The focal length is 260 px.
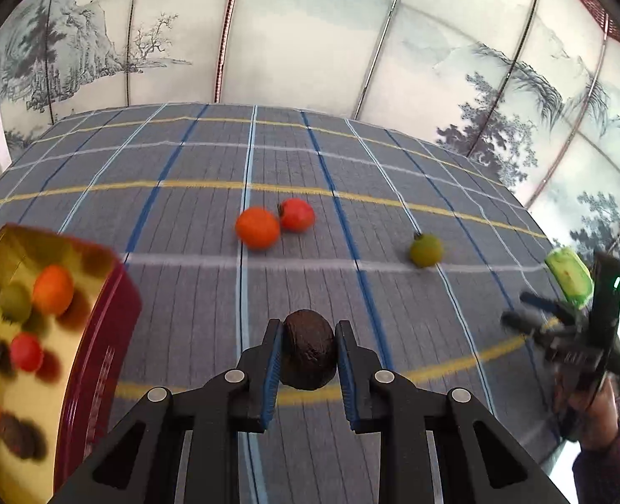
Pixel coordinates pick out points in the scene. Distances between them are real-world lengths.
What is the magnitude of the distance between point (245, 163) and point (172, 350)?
0.801 feet

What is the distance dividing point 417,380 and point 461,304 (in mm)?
109

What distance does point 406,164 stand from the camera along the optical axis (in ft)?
1.440

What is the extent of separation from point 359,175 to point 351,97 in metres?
0.607

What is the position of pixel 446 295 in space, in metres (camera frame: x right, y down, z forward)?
(0.141, 0.044, 0.235)

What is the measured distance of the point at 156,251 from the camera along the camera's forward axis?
0.626 feet

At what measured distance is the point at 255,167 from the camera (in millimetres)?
307

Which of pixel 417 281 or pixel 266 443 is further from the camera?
pixel 417 281

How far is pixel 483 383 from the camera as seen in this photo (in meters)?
0.173

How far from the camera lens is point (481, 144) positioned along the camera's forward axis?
31.85 inches

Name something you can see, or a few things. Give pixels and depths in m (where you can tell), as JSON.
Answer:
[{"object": "painted folding screen", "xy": [307, 48], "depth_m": 0.627}, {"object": "maroon tin", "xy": [98, 353], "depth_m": 0.096}, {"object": "green fruit", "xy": [426, 250], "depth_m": 0.236}, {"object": "green packet", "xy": [568, 277]}, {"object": "dark brown fruit", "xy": [309, 360], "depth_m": 0.104}, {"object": "red fruit", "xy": [297, 215], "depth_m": 0.227}]

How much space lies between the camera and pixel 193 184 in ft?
0.853

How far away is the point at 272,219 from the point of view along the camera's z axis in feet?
0.698

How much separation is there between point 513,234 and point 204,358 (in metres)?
0.545

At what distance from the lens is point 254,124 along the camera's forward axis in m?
0.409

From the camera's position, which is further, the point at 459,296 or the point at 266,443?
the point at 459,296

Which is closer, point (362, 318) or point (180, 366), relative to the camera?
point (180, 366)

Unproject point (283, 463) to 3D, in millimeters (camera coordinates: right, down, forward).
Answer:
(-16, 124, 113)
